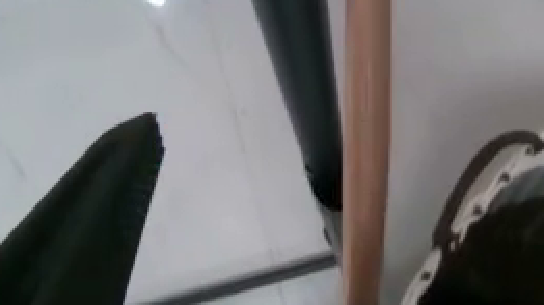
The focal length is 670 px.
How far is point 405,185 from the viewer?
1.074 m

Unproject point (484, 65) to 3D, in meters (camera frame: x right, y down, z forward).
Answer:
(0.364, -0.149, 1.113)

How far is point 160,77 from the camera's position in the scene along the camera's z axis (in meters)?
1.172

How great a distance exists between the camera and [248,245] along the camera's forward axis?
1080 millimetres

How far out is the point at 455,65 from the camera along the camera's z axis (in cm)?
111.9

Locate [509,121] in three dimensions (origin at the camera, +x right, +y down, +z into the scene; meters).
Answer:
(0.396, -0.052, 1.080)

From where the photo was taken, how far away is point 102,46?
1198mm

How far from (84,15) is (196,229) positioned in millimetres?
431

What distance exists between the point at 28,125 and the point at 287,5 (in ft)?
3.570

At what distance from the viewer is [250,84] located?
45.36 inches

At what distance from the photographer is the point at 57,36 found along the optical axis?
1214mm

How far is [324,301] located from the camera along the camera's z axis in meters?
1.033

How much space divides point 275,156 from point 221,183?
97 mm

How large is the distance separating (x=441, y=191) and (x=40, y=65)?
2.329 feet

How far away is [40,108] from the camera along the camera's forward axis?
118.3 centimetres

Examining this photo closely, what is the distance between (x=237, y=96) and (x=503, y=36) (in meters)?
0.468

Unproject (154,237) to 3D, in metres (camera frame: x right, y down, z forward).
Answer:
(-0.182, 0.135, 1.098)
